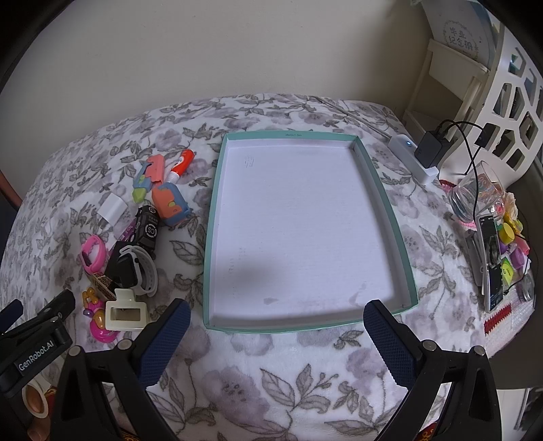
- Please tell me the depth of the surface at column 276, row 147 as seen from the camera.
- Somewhere near 33.3 cm.
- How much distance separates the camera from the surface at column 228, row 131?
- The depth is 35.7 cm.
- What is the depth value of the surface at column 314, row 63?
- Approximately 38.9 cm.
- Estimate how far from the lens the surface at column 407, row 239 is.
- I'd say 25.9 cm.
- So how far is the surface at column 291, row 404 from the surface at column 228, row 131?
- ~43.6 cm
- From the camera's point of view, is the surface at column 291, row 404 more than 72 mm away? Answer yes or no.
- yes
